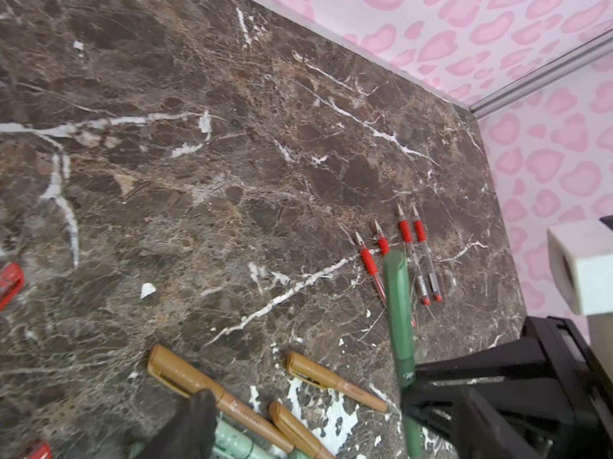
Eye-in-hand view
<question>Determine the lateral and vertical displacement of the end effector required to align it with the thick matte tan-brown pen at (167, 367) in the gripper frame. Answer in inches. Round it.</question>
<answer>left by 4 inches / down by 4 inches</answer>
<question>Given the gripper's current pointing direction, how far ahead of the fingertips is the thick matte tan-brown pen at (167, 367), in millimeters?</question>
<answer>about 89 millimeters</answer>
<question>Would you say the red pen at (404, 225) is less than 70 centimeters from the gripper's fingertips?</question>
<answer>yes</answer>
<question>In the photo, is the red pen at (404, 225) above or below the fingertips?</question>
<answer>above</answer>
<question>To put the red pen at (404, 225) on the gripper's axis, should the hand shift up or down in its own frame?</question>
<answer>down</answer>
